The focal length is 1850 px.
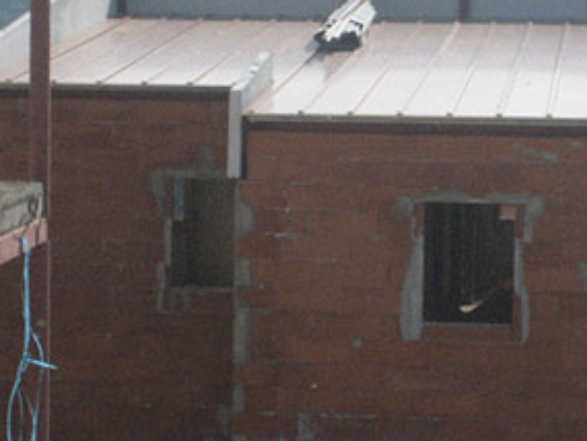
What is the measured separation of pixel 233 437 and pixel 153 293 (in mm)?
2371

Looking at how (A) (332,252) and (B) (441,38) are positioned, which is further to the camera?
(B) (441,38)

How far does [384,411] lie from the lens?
1766 cm

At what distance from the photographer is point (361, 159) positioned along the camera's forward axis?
57.3 ft

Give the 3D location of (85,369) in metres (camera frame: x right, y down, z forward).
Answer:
(-2.18, 1.56, 19.68)

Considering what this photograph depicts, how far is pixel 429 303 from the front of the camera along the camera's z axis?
22323 millimetres

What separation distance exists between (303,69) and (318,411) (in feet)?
14.9

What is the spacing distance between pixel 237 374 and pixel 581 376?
3255 mm

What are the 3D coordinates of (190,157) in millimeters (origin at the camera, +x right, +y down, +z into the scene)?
(-1068, -653, 19291)

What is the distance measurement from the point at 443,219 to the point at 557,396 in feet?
16.6

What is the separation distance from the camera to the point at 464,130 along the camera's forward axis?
56.8 ft

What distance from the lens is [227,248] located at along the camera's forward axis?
19.9 metres

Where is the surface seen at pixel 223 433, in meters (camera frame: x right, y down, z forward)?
(-0.73, 2.23, 19.61)

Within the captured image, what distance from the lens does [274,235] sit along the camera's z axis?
17.6 meters

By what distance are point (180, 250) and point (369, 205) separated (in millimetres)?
2980

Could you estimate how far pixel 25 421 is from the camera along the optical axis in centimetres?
1939

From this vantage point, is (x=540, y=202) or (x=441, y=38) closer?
(x=540, y=202)

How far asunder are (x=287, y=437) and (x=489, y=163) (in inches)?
128

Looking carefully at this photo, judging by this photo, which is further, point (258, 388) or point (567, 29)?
point (567, 29)

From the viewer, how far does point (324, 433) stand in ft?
58.2

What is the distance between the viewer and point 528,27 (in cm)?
2432
